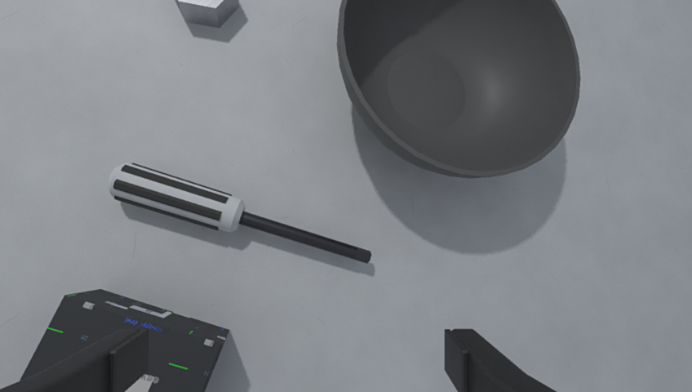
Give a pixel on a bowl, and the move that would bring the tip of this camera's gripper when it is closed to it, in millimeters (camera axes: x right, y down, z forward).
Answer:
(461, 80), offset (106, -140, 164)

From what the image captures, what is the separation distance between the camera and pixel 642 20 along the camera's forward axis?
1.120 feet

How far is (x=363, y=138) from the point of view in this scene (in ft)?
0.83

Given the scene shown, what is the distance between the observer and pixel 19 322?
18.8 cm

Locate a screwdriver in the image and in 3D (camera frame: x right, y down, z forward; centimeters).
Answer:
(209,207), at (-7.8, 0.7, 20.0)

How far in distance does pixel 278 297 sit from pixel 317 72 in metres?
0.16

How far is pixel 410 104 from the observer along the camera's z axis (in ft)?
0.86

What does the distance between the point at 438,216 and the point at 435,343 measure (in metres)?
0.09

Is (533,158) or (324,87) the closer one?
(533,158)

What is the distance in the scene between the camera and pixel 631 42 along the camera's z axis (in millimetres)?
332

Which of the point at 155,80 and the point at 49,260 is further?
the point at 155,80

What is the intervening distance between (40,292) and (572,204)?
14.41 inches

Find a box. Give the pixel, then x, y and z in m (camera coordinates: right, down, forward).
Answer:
(170, 340), at (-0.085, 0.069, 0.168)

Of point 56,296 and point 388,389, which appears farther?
point 388,389

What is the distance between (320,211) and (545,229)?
0.584 feet

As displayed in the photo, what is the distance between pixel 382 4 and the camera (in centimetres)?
24.7

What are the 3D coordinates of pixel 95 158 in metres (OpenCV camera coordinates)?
(-0.151, -0.023, 0.211)

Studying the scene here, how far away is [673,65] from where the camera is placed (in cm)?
34.0

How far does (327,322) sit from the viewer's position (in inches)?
8.82

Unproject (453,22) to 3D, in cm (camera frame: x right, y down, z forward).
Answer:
(8.3, -13.4, 27.1)
